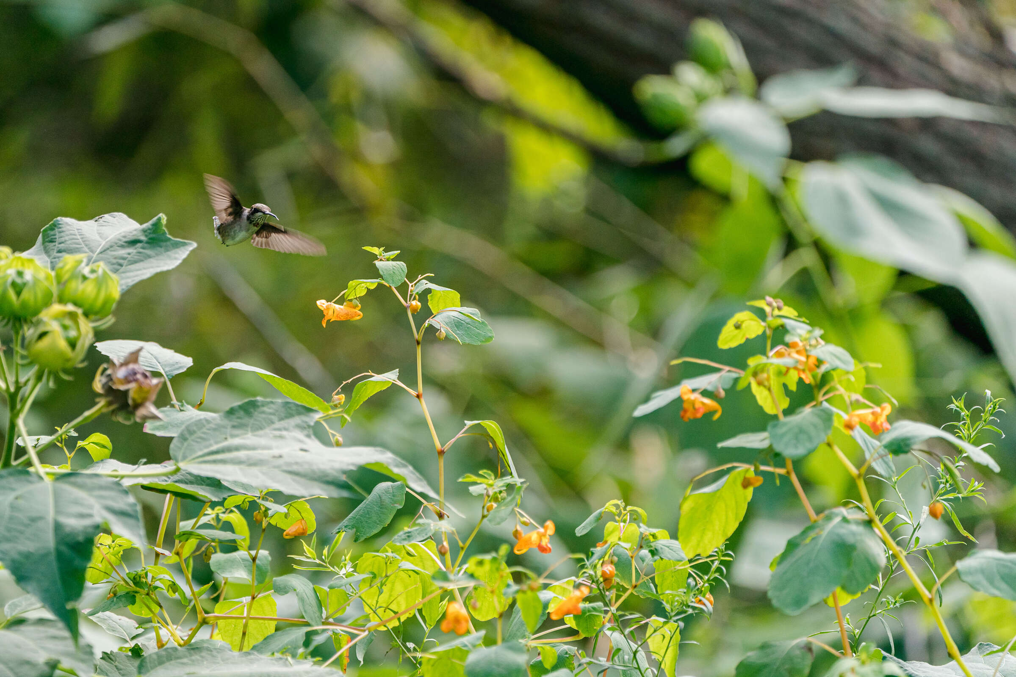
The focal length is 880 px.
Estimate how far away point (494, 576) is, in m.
0.32
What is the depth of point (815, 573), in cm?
31.0
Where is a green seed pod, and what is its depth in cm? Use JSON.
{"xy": [59, 338], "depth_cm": 30.5}
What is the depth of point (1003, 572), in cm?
31.5
